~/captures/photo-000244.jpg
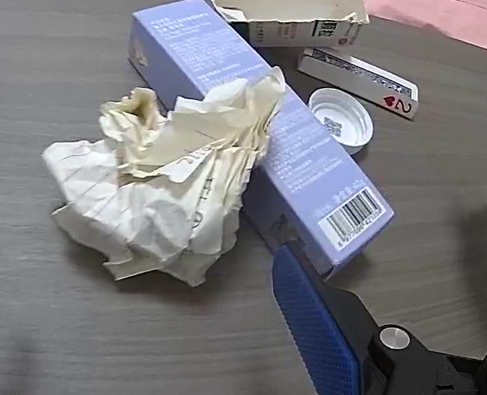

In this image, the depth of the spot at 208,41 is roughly 19.6 cm.
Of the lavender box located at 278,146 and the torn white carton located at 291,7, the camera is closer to the lavender box.
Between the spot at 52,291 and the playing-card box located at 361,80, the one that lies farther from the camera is the playing-card box located at 361,80.
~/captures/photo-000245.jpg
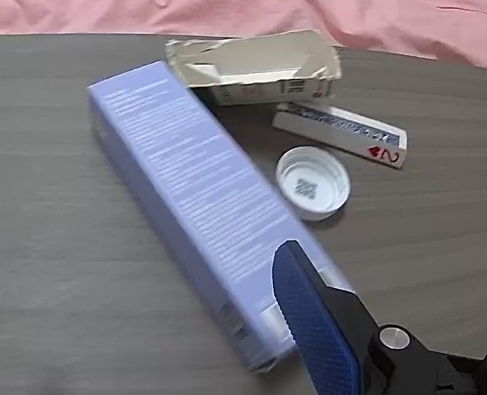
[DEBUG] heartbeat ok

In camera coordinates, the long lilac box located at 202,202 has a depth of 17.3 cm.
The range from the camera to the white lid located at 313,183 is 23.0 cm.
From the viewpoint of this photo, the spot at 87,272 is 17.8 cm away.
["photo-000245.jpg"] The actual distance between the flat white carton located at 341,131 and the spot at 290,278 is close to 15.3 cm.
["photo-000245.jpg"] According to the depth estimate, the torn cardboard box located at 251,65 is 20.5 cm from the camera.
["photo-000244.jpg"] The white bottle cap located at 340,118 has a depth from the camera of 24.1 cm.
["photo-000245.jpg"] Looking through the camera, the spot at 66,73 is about 23.5 cm away.
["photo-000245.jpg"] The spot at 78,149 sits 20.9 cm from the camera.
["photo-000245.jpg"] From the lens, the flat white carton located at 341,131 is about 24.5 cm away.
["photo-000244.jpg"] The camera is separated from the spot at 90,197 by 13.8 cm.
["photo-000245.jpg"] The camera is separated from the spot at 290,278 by 11.1 cm.
